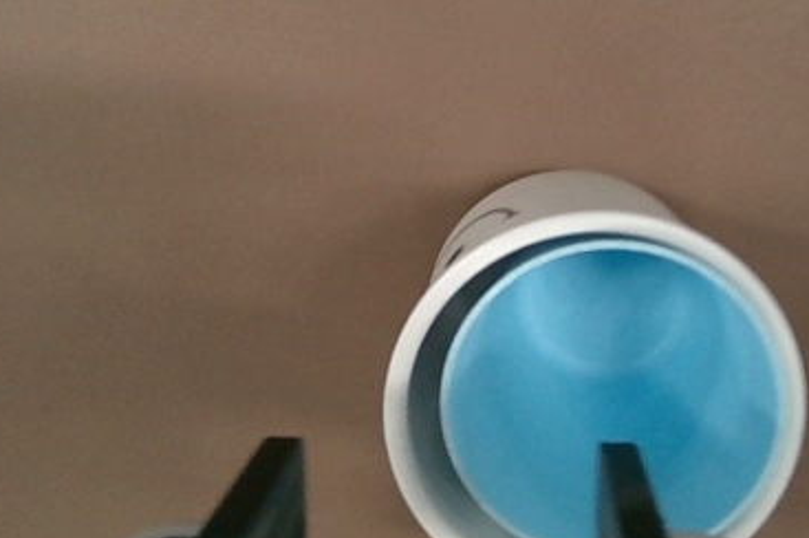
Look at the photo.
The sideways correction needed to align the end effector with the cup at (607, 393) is 1.6 in to the right.
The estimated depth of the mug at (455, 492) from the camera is 7.6 in.
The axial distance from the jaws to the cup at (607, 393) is 3.3 in.
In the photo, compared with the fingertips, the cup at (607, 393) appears higher.
